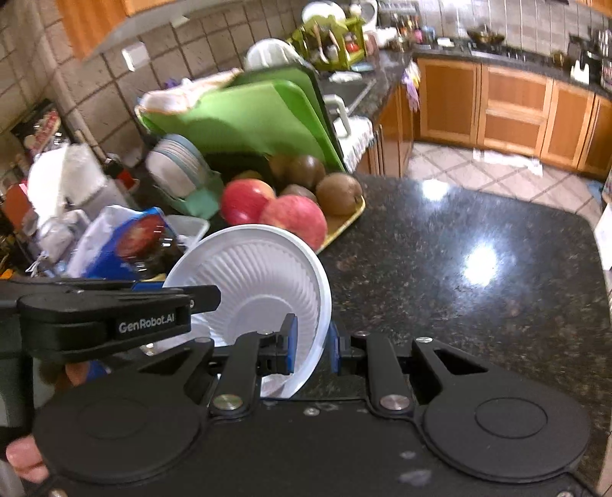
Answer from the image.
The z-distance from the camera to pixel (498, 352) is 240 mm.
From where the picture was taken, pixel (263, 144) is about 515 mm away.
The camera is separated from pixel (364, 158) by 1002 mm.
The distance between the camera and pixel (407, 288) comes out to 316 mm.
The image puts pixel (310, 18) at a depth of 1223 mm.
